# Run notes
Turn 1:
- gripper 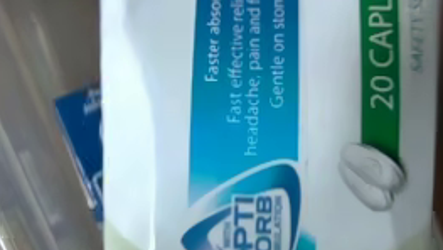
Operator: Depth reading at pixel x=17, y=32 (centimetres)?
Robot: 26.4 cm
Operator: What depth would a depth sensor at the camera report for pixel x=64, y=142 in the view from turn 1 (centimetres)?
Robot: 26.7 cm
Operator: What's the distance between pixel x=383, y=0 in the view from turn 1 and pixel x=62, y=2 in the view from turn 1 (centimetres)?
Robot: 21.8 cm
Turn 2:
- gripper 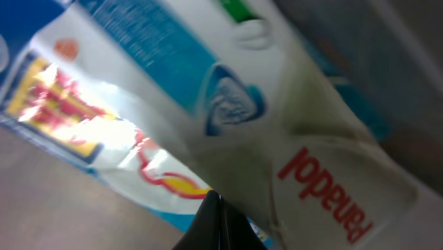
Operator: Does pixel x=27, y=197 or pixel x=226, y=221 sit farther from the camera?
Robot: Pixel x=27, y=197
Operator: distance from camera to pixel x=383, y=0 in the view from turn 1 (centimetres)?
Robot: 7.3 cm
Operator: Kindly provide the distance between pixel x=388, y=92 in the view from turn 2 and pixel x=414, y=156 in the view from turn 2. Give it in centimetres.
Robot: 4.9 cm
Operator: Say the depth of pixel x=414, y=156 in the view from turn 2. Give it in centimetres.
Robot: 13.8 cm
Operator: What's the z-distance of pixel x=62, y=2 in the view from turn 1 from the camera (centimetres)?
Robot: 26.5 cm
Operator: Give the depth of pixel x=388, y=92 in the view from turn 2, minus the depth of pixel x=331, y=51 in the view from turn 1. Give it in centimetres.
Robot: 5.0 cm
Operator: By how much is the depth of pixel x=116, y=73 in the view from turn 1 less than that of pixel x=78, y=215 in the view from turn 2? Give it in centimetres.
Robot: 6.5 cm
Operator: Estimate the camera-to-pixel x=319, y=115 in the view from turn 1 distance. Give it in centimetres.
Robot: 7.2 cm
